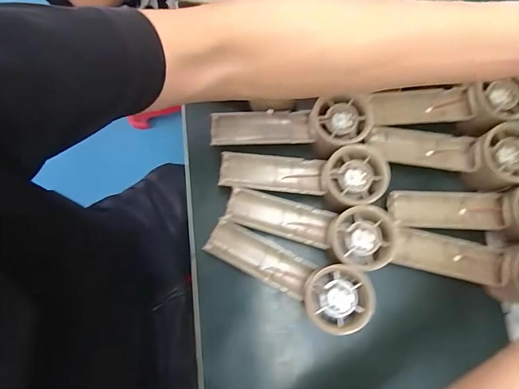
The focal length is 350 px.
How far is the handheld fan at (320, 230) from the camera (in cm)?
32.9
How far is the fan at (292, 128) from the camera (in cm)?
35.1
